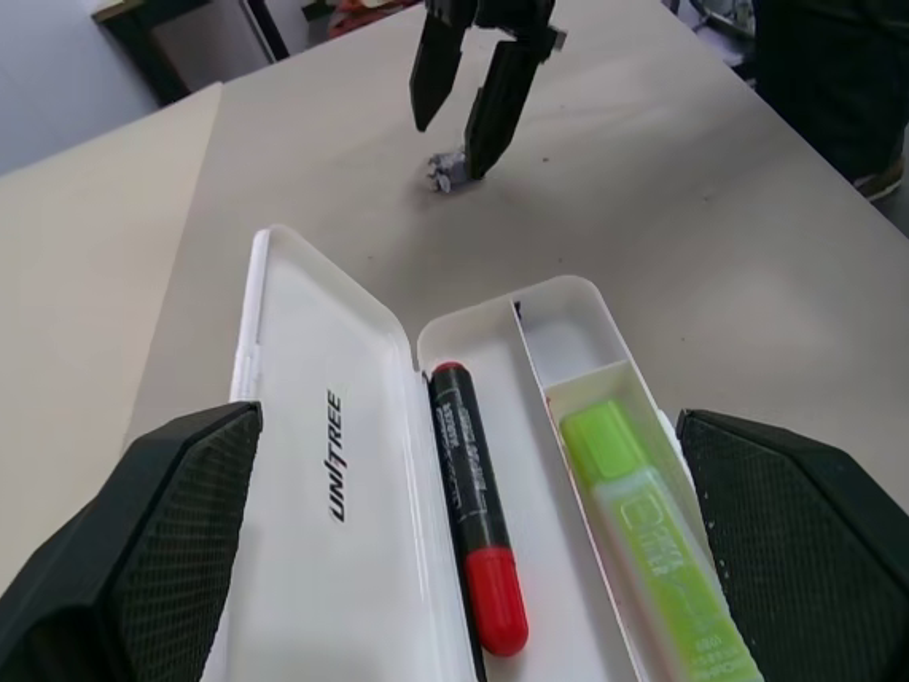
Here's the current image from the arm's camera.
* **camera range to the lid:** 16.4 cm
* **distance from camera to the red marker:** 21.6 cm
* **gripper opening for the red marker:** 1.8 cm
